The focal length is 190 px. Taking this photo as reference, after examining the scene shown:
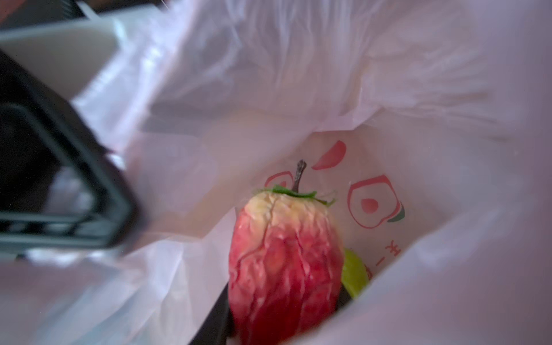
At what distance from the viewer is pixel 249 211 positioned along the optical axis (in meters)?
0.066

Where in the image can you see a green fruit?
[355,275]

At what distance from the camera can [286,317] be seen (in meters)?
0.062

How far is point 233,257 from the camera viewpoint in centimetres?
6.4

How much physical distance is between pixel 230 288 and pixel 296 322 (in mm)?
24

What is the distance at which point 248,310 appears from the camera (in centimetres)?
6.1

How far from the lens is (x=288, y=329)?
0.062m

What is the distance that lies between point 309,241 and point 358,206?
18.2 centimetres

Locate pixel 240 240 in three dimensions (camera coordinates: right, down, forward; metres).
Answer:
(-0.013, 0.022, 0.063)

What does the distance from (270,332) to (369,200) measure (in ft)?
0.625

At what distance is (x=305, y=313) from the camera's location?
0.062 m

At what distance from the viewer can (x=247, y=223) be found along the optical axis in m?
0.064

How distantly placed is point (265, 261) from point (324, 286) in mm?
22

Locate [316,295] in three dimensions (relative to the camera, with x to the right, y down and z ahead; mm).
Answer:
(11, 39, 63)

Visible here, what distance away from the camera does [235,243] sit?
0.064 m

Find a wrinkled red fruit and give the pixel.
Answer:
(283, 263)
